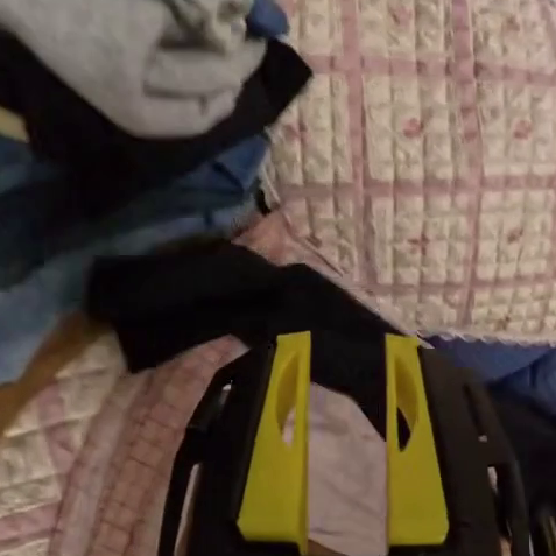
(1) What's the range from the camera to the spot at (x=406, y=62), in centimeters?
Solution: 38.7
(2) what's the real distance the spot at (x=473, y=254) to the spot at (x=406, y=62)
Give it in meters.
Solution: 0.305
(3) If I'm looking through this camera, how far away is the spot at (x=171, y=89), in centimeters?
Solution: 16.6
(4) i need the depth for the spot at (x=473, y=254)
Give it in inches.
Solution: 17.9
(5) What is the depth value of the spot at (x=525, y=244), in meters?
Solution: 0.433
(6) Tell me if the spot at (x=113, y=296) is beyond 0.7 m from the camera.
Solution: No
